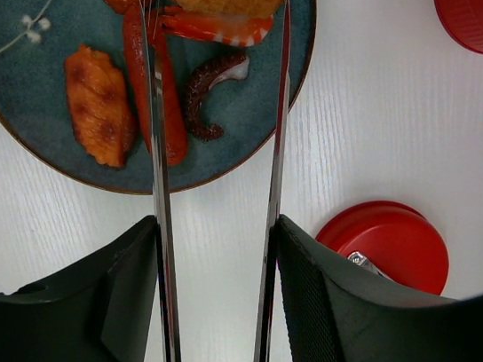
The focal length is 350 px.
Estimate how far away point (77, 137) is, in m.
0.22
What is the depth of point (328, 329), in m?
0.08
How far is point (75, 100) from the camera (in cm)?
21.3
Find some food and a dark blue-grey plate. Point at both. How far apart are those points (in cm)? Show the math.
Food: at (105, 127), depth: about 21.5 cm
Dark blue-grey plate: at (19, 81), depth: about 21.7 cm
Offset across the image: about 6.2 cm
Depth offset = 21.7 - 21.5 = 0.2 cm
Straight-line distance = sqrt(offset across the image^2 + depth offset^2) = sqrt(6.2^2 + 0.2^2) = 6.2 cm
